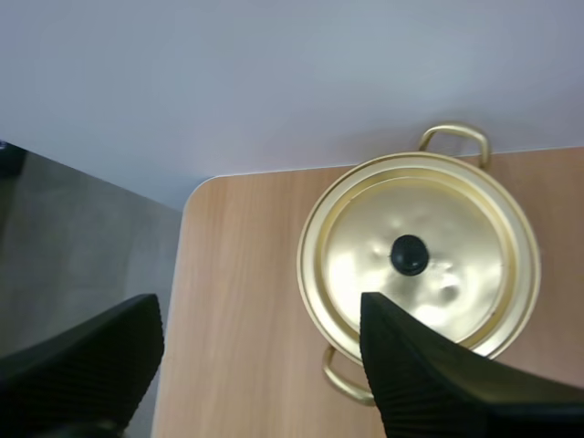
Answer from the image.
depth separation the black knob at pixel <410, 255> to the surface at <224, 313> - 14.1 cm.
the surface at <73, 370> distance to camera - 7.5 cm.
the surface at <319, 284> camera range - 28.7 cm.
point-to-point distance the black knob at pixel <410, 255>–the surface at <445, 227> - 4.3 cm.
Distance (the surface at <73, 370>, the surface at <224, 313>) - 32.3 cm.
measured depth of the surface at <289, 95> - 26.4 cm.
